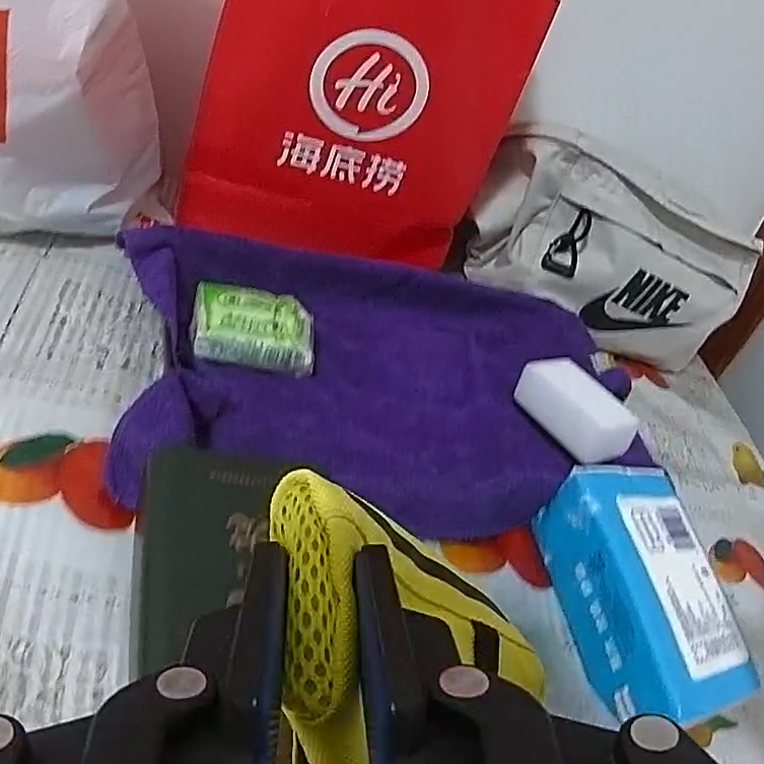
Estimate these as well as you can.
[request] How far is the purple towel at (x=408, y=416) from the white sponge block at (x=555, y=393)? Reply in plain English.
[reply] The estimated distance from the white sponge block at (x=555, y=393) to the purple towel at (x=408, y=416) is 0.107 m.
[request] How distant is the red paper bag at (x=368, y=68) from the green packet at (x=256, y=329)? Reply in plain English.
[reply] The distance of the green packet at (x=256, y=329) from the red paper bag at (x=368, y=68) is about 0.205 m.
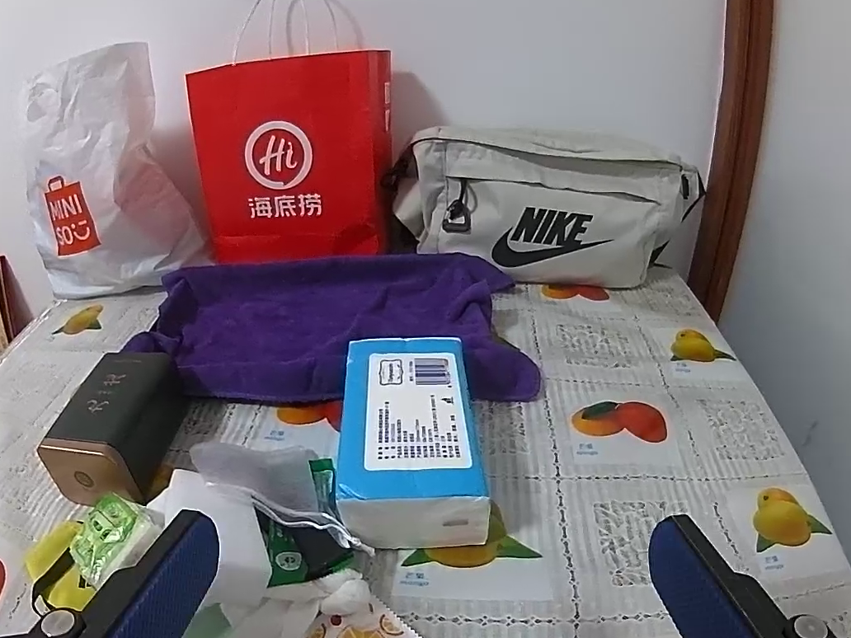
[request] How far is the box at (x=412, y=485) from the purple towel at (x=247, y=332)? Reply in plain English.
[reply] The estimated distance from the purple towel at (x=247, y=332) to the box at (x=412, y=485) is 0.306 m.
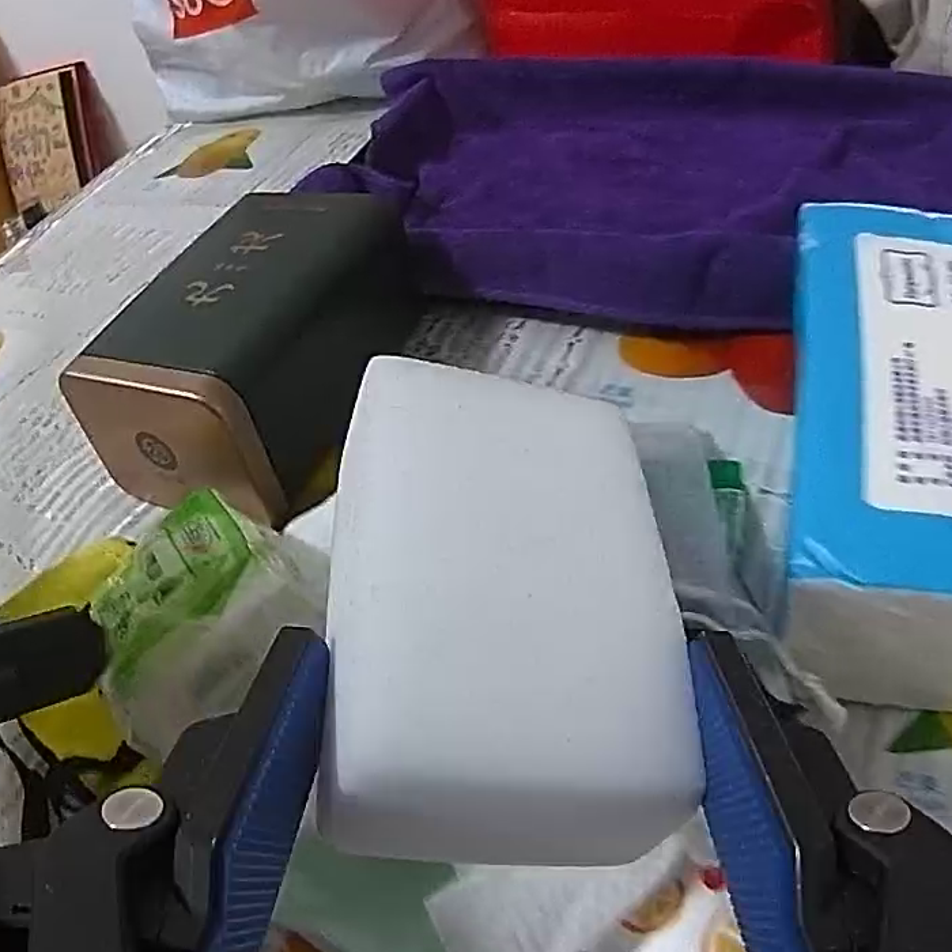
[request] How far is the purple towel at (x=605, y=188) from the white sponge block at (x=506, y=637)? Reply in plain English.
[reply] The estimated distance from the white sponge block at (x=506, y=637) to the purple towel at (x=605, y=188) is 0.329 m.
